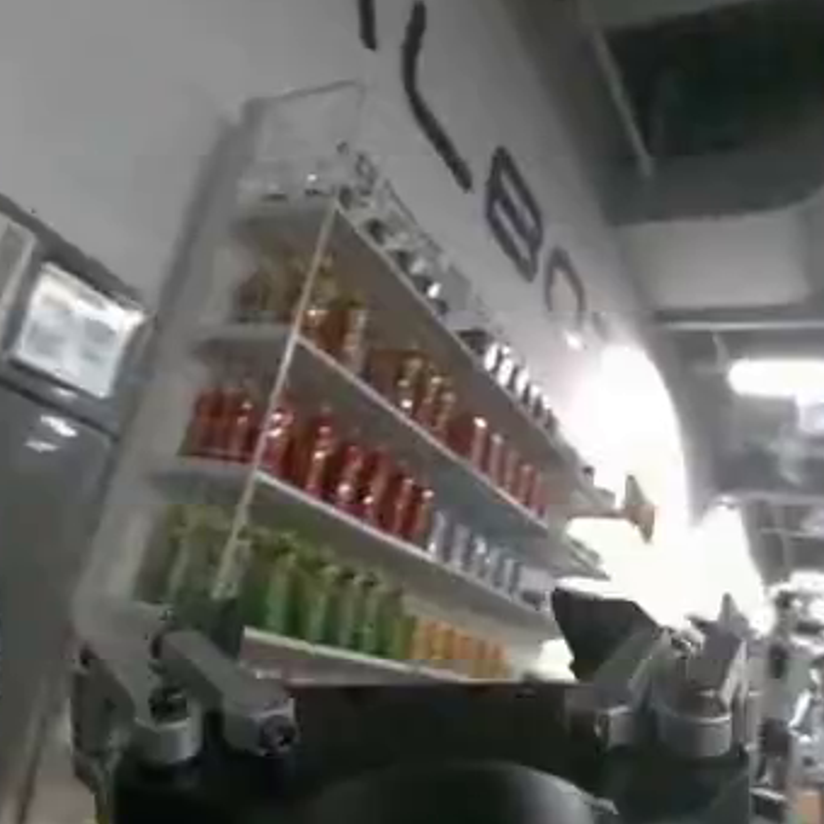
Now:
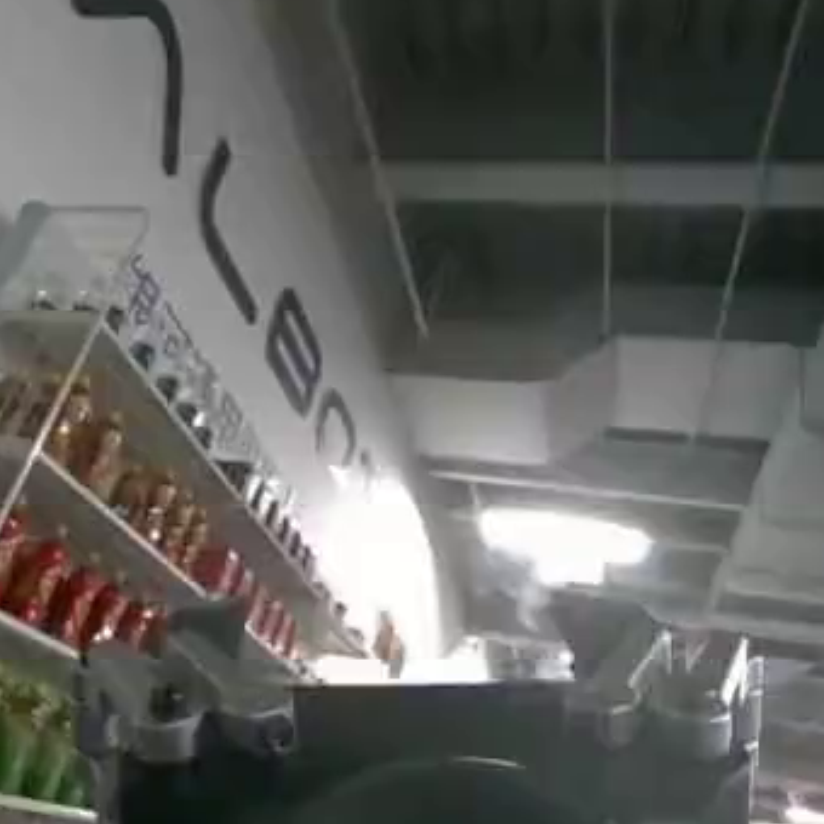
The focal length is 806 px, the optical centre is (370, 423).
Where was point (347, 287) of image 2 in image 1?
[563, 136]
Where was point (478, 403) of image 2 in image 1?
[719, 242]
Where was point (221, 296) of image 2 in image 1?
[436, 165]
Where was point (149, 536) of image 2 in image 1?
[402, 408]
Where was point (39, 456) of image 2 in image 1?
[298, 340]
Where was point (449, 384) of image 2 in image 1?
[684, 225]
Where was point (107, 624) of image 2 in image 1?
[373, 492]
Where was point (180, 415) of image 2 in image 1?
[416, 288]
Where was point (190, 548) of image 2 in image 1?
[440, 417]
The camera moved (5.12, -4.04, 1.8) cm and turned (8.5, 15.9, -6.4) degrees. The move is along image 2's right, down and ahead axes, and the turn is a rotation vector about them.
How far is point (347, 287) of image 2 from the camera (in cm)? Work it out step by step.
In image 1: (563, 136)
Lens distortion: small
With the camera's turn undone = (563, 136) rotated by (-8.5, -15.9, 6.4) degrees = (355, 281)
Shift in x = 355 − 347 = 8 px, too small to triangulate
Depth ≈ 454.3 cm
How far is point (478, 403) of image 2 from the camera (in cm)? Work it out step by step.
In image 1: (719, 242)
Lens distortion: small
With the camera's turn undone = (719, 242) rotated by (-8.5, -15.9, 6.4) degrees = (482, 398)
Shift in y = 398 − 403 = -5 px, too small to triangulate
Depth ≈ 553.0 cm
